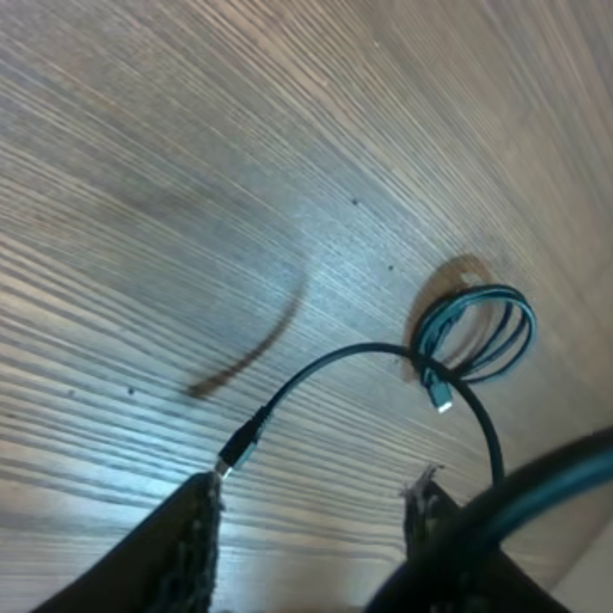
The lateral shift required before the jaws line up with the plug near (237, 455) is 53 millimeters left.
In the gripper's forward direction, the gap from the tips to the plug near (237, 455) measures 205 millimeters.
